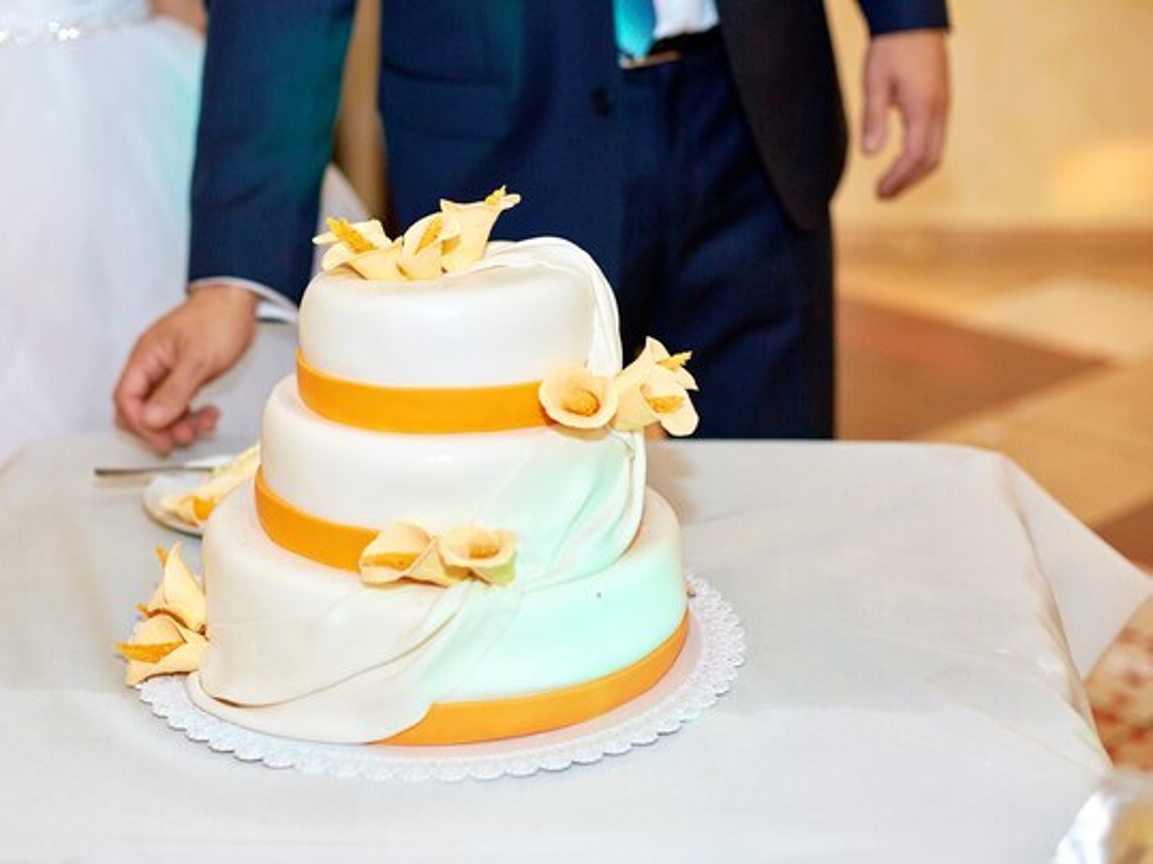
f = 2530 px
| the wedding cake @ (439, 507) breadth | 29 cm |
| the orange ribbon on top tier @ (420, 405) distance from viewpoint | 153 cm |
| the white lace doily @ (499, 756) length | 35 cm |
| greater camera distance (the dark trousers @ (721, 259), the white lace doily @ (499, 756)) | The dark trousers |
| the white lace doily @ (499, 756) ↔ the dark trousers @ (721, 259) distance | 110 cm |
